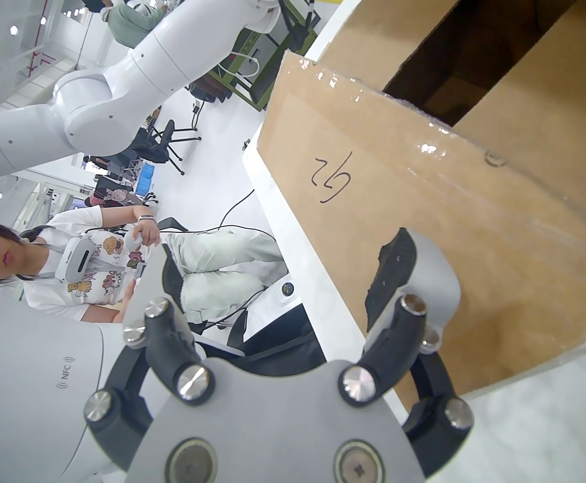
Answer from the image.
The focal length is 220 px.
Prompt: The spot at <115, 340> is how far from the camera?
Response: 12.6 in.

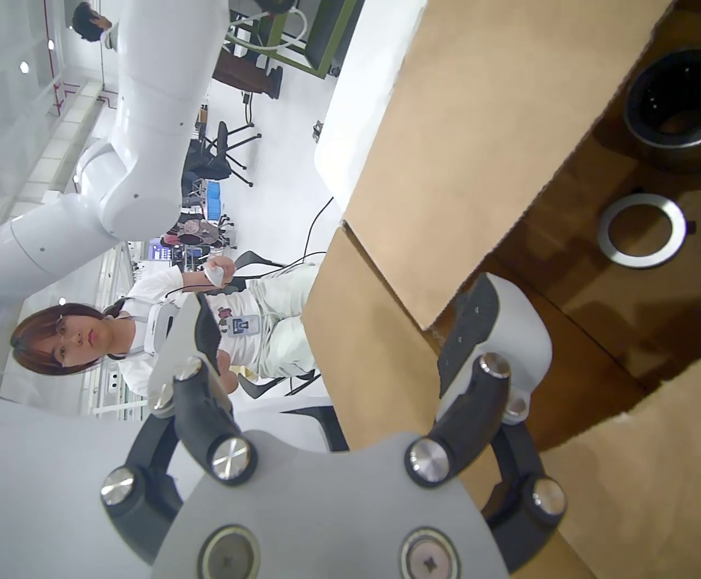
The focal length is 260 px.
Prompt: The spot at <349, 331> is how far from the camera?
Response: 7.8 in.

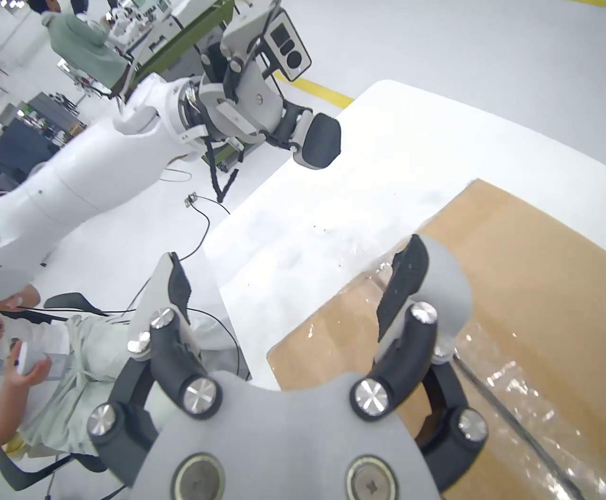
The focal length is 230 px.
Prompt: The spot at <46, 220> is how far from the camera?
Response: 10.2 in.

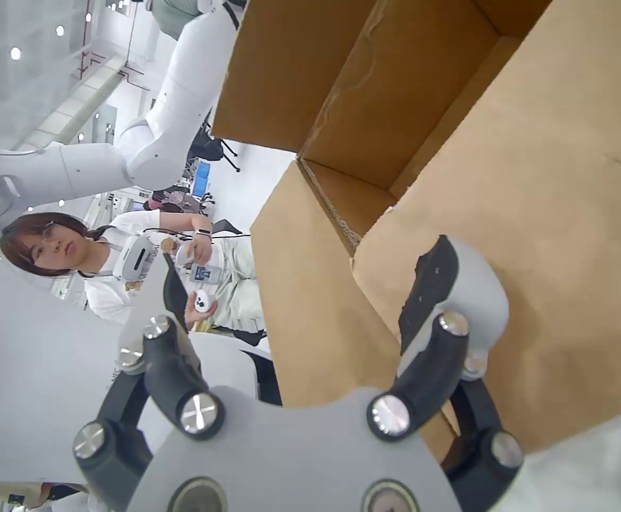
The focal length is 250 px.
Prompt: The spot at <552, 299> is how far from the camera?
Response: 3.4 in.

